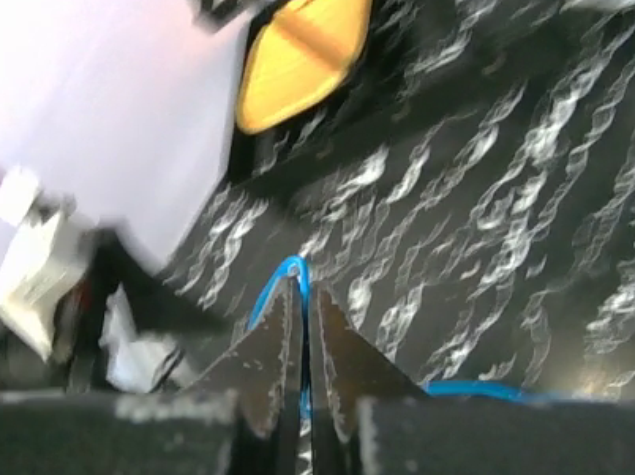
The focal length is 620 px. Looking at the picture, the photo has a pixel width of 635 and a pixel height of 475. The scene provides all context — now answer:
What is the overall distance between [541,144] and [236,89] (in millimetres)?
472

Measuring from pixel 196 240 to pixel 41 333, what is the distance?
0.48 metres

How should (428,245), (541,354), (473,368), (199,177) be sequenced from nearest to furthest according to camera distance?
(541,354), (473,368), (428,245), (199,177)

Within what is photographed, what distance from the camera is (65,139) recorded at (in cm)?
77.4

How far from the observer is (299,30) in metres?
0.76

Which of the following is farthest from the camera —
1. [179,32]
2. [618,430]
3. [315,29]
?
[179,32]

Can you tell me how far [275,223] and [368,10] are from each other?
0.26 metres

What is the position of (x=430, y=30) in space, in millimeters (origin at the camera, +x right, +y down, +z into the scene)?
(123, -226, 666)

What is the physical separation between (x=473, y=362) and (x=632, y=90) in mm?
258

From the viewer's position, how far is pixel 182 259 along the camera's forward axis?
0.84 meters

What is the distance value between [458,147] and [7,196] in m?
0.40

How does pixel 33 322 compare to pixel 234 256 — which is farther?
pixel 234 256

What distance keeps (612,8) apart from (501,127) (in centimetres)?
13.7

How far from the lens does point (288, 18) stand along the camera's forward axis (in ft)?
2.56

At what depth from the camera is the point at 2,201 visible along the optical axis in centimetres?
35.4

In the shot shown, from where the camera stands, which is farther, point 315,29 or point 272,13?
point 272,13

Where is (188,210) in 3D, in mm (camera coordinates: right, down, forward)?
(-180, -38, 865)

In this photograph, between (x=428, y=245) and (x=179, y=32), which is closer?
(x=428, y=245)

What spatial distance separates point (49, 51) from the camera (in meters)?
0.71

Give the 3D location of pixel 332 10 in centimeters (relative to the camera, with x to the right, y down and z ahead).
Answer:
(1.8, -26.7, 71.4)

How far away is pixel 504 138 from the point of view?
56.3 centimetres

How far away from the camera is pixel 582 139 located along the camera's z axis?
20.23 inches

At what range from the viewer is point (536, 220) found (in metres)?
0.52
